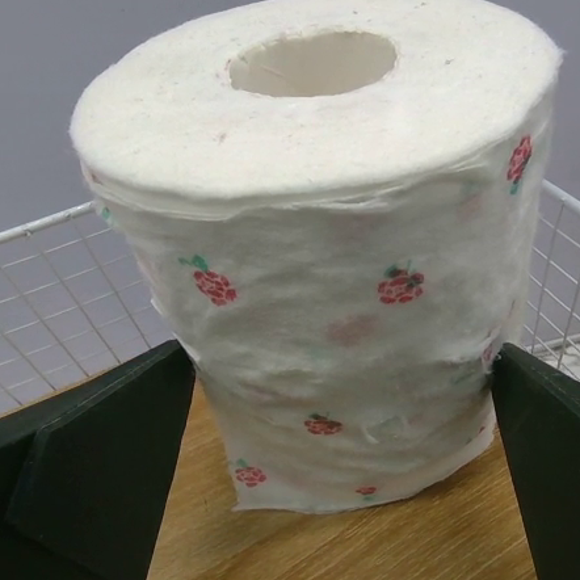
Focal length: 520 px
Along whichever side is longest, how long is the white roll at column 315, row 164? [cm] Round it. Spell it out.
Fourteen centimetres.
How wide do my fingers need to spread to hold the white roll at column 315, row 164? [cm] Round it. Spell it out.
Nine centimetres.
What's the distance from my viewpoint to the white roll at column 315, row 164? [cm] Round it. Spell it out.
Eight centimetres.
